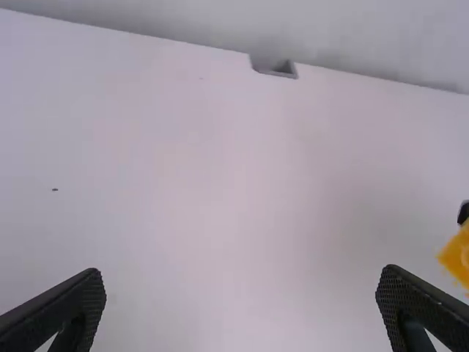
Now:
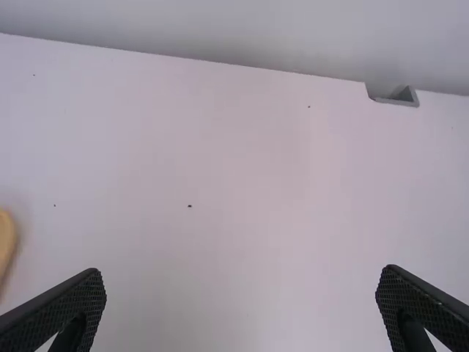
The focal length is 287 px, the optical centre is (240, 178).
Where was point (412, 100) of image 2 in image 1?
[292, 73]
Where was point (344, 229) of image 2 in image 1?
[230, 197]
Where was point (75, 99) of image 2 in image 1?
out of view
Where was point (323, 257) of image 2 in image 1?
[211, 226]
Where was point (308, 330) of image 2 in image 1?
[198, 298]
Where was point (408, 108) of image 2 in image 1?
[288, 79]
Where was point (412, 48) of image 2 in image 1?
[289, 21]
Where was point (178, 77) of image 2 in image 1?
[32, 38]
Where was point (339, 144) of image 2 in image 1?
[225, 115]
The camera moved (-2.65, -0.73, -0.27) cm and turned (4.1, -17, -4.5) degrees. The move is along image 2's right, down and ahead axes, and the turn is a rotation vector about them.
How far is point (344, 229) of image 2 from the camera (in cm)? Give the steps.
Match in image 1: (230, 197)
Lens distortion: small
Corrected for the turn = (230, 197) rotated by (-4.1, 17, 4.5) degrees = (315, 221)
Shift in x = 315 - 344 = -29 px
Pixels from centre = 315 - 240 = 75 px
Depth = (focal length * move right - pixels from centre * move ahead) / shift = (287 * (-2.65) - 75 * (-0.27)) / (-29) = (-760.55 - (-20.25)) / (-29) = -740.3 / (-29) = 25.5 cm
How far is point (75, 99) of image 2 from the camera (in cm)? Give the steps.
Match in image 1: out of view, so can't triangulate
Depth by eye: about 27.8 cm
